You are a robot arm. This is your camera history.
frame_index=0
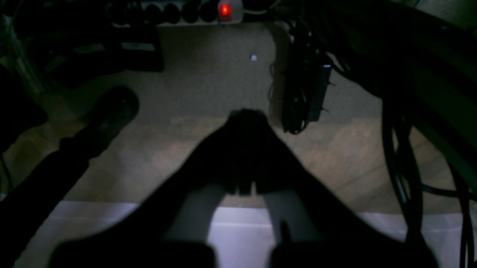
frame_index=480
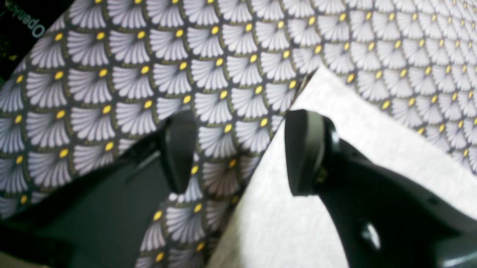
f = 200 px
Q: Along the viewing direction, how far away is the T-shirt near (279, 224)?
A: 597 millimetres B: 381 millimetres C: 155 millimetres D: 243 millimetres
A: C
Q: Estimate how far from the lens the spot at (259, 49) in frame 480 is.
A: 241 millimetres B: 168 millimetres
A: B
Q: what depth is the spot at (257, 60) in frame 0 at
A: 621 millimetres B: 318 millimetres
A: A
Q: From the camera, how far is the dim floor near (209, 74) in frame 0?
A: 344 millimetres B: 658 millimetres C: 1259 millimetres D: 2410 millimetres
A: B
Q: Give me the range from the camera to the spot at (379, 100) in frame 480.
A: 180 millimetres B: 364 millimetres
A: A
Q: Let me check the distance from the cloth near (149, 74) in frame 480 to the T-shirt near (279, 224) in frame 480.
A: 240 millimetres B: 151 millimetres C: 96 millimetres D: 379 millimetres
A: B
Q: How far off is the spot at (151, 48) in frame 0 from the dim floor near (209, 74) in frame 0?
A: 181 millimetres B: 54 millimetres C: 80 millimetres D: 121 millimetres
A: A
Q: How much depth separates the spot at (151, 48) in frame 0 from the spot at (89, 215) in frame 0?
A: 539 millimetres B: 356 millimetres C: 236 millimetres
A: A
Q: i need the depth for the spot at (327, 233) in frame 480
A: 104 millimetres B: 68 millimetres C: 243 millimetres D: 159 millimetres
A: D
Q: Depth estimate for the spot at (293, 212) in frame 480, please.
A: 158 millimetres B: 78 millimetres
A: A
